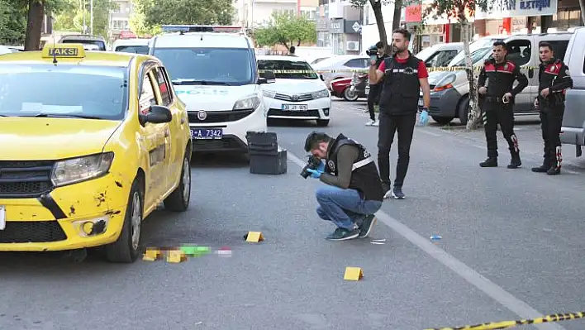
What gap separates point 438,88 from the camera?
2170cm

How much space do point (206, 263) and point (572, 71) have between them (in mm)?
8154

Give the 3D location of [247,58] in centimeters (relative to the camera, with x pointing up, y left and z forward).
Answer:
(165, 70, 1480)

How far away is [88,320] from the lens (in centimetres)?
567

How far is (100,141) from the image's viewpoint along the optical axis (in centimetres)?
683

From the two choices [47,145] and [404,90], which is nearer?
[47,145]

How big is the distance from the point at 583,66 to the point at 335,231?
660 cm

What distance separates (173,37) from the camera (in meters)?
15.4

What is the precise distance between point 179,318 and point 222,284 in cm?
92

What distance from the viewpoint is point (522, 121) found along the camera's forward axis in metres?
23.7

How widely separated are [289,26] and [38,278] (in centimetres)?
7267

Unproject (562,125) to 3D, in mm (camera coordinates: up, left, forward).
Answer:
(569, -3869, 13727)

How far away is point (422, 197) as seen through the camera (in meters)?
11.0

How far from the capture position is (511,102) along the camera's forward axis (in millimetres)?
13984

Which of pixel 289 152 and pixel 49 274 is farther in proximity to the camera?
pixel 289 152

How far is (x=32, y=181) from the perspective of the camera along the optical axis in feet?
21.2

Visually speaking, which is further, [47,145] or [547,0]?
[547,0]

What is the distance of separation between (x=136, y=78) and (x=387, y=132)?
348 centimetres

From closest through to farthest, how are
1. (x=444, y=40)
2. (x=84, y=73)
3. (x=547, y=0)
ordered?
(x=84, y=73)
(x=547, y=0)
(x=444, y=40)

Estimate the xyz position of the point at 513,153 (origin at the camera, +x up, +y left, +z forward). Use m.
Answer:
(0.17, -3.25, 14.07)

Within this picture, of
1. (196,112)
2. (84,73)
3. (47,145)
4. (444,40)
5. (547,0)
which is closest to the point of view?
(47,145)

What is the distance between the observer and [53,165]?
6516 millimetres

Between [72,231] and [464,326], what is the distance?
9.01 feet
